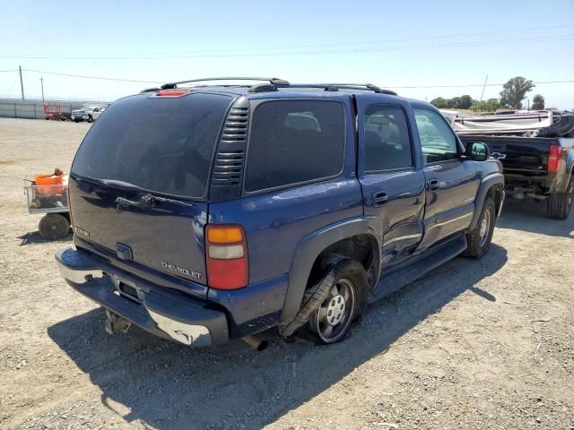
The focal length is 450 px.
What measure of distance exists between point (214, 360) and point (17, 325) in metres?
1.76

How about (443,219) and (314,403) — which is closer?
(314,403)

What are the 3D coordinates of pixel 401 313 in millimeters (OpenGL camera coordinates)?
(1047, -907, -4109)

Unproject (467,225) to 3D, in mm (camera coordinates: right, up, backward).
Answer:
(2079, -119, -5164)

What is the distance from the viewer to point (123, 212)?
2.93m

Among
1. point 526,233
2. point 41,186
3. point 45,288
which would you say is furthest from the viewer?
point 526,233

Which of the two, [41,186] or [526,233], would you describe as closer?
[41,186]

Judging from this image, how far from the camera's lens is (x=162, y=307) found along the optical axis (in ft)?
8.68

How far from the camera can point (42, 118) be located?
50.1 meters

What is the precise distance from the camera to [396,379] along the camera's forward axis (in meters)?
3.14

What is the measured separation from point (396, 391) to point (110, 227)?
7.34ft

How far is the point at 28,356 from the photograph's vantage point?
330 centimetres

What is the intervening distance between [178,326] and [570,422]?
2489mm

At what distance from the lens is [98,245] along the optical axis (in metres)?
3.30

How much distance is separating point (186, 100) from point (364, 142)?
140 centimetres

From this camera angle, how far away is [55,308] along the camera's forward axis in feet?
13.2

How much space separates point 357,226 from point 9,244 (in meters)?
4.67

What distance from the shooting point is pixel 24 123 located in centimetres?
3875

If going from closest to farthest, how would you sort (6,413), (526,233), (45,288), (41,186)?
1. (6,413)
2. (45,288)
3. (41,186)
4. (526,233)

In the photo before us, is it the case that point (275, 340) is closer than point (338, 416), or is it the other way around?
point (338, 416)

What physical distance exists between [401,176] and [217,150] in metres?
1.89

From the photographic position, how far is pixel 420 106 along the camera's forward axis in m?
4.40

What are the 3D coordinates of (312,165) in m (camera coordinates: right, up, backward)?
(0.18, 0.34, -3.08)
